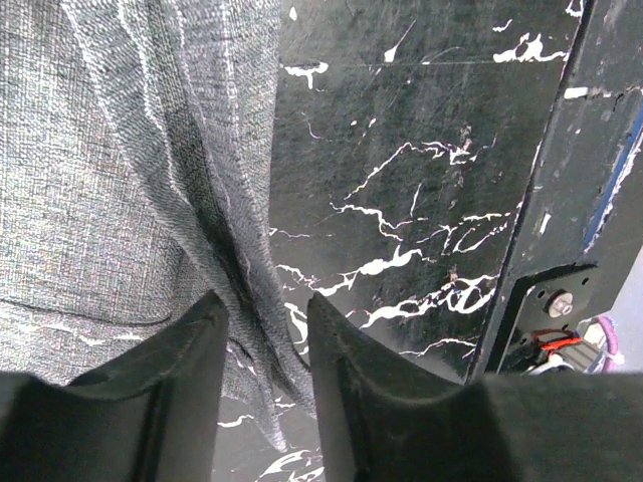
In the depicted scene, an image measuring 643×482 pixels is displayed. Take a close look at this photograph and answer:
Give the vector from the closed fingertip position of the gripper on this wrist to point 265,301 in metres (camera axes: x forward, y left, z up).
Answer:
(0.023, 0.003, -0.005)

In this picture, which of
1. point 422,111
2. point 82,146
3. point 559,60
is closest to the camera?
point 82,146

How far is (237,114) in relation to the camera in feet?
0.438

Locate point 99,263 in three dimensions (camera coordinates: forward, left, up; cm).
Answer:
(14.6, 7.8, -0.8)

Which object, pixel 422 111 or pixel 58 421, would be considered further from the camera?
pixel 422 111

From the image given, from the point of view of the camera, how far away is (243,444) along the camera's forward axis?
239mm

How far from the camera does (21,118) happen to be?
0.116 m

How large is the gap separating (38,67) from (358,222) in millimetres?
135

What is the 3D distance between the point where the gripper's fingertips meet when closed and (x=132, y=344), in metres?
0.064

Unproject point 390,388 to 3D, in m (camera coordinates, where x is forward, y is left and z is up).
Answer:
(0.070, -0.011, -0.023)

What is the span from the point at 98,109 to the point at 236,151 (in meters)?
0.043

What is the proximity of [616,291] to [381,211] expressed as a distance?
0.812ft

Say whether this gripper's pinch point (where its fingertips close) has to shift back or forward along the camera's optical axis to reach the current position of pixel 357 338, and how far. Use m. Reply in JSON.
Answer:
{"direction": "back", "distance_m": 0.047}

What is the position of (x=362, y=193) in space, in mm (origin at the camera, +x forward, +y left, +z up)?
(193, -17, 21)

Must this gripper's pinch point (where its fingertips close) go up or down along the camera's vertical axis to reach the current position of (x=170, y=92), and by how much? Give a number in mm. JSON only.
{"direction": "up", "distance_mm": 64}

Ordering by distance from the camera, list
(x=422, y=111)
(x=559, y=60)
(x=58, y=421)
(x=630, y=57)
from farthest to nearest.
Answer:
(x=630, y=57) → (x=559, y=60) → (x=422, y=111) → (x=58, y=421)

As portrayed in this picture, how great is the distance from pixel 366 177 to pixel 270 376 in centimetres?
10.4

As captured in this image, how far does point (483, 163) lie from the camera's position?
219 mm

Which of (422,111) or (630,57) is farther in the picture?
(630,57)

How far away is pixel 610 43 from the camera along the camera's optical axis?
22.0cm

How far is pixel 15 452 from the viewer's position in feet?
0.105

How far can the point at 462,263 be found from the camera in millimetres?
248

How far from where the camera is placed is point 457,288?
0.257m

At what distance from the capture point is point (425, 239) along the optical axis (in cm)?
22.6

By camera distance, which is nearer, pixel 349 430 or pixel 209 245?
pixel 349 430

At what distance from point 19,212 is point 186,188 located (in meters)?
0.053

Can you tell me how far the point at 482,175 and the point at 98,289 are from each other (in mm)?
182
